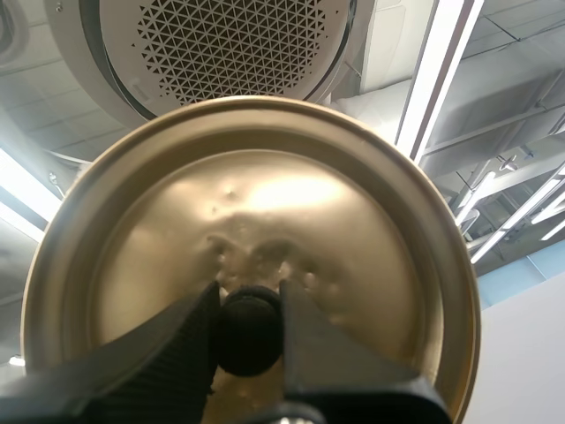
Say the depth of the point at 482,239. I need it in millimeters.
5772 millimeters
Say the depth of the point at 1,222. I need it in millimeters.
1438 millimeters
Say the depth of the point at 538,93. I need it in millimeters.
2770 millimeters
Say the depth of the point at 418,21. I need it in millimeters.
2367 millimeters
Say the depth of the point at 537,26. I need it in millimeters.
2882 millimeters
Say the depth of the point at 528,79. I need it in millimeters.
2596 millimeters
